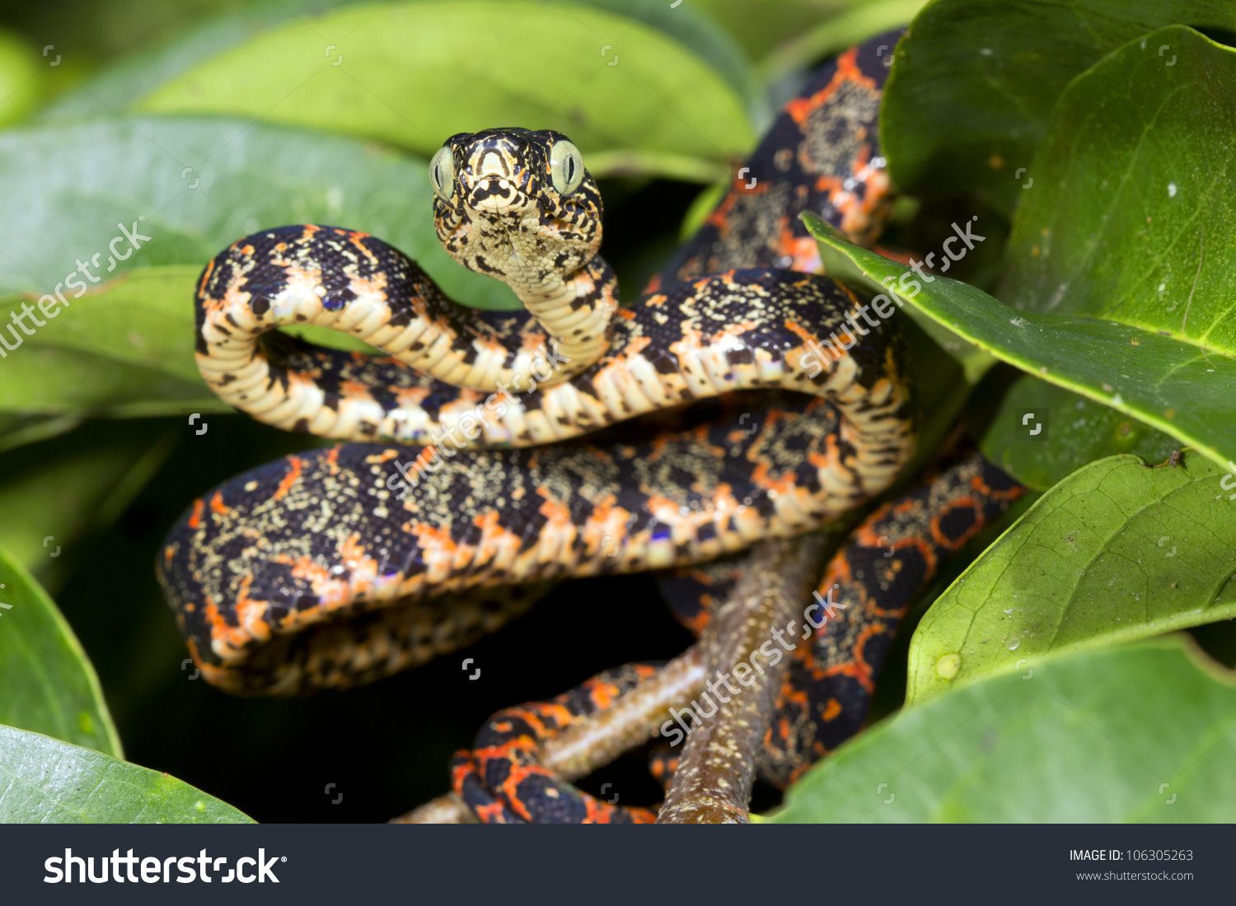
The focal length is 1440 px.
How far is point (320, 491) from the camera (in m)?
0.138
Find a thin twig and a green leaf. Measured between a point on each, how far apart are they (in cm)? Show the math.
Thin twig: pixel (593, 735), depth: about 15.2 cm
Green leaf: pixel (1062, 434), depth: about 12.8 cm
Offset across the image: about 5.2 cm
Depth offset = 15.2 - 12.8 = 2.4 cm
Distance = sqrt(offset across the image^2 + depth offset^2) = sqrt(5.2^2 + 2.4^2) = 5.7 cm
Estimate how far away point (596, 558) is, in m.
0.151
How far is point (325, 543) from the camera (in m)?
0.135
